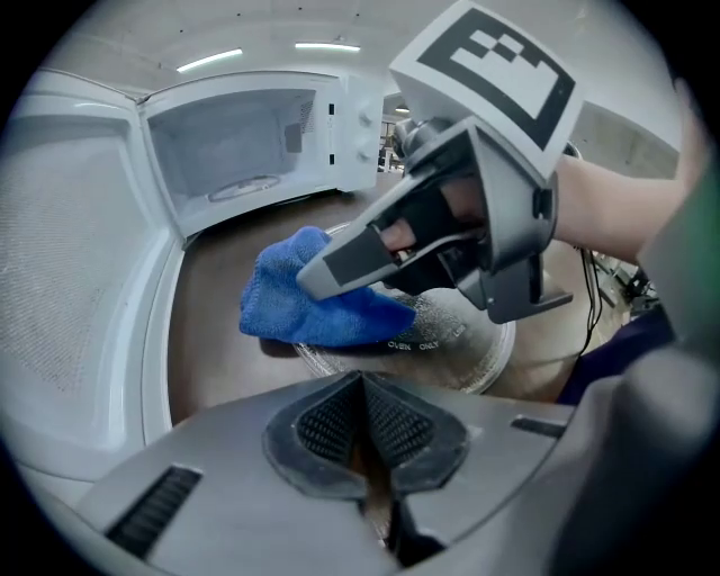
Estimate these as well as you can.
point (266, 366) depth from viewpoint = 11.8 cm
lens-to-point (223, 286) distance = 17.3 cm
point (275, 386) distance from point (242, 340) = 5.4 cm
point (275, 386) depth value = 10.8 cm
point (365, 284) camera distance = 10.7 cm
